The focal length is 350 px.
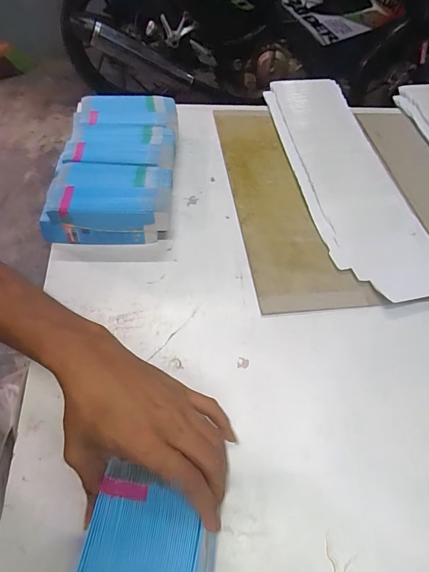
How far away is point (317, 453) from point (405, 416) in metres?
0.108

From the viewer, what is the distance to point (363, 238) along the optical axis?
1.622 feet

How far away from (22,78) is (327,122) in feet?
6.115

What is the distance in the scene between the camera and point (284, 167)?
0.587 m

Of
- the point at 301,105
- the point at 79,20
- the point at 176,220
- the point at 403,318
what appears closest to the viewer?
the point at 403,318

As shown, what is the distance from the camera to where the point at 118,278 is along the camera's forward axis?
45.4cm

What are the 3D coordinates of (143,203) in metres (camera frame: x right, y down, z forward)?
(-0.090, -0.104, 0.448)

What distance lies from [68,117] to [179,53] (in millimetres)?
598

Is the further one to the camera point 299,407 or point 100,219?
point 100,219

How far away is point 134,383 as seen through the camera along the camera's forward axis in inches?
10.67

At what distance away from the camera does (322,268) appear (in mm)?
478

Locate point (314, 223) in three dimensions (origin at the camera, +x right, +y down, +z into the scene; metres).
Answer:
(0.146, -0.091, 0.518)

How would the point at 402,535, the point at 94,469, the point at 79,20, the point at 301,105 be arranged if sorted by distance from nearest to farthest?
1. the point at 94,469
2. the point at 402,535
3. the point at 301,105
4. the point at 79,20

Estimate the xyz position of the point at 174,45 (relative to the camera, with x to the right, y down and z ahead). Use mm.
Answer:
(-153, -923, 1358)

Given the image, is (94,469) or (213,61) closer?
(94,469)

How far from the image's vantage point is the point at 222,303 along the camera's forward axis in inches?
17.32

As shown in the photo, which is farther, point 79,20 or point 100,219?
point 79,20

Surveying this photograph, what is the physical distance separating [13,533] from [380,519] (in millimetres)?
324

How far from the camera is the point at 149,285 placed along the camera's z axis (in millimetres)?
450

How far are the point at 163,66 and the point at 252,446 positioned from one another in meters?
1.466

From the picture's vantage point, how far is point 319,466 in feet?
1.142

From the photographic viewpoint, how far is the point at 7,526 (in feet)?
0.987

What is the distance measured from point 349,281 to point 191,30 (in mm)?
1285
